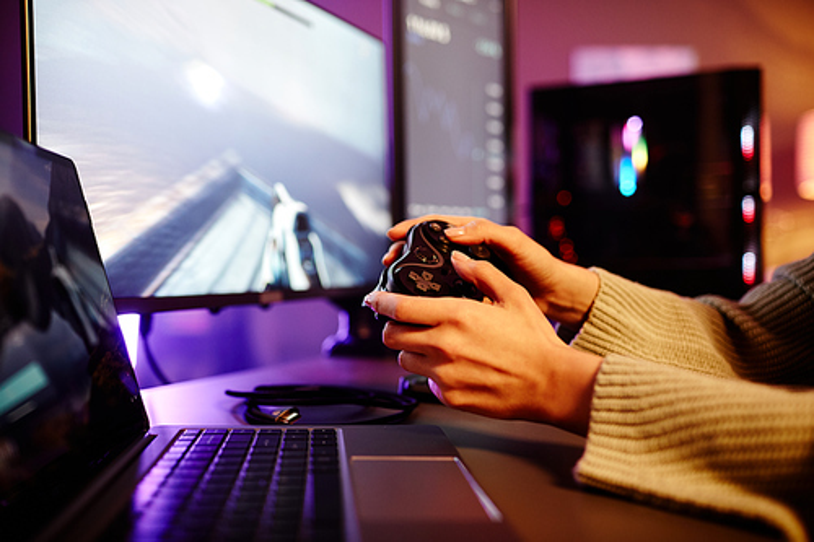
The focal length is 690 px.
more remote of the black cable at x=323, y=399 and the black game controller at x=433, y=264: the black cable
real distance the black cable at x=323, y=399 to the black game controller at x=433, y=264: 21.0 cm
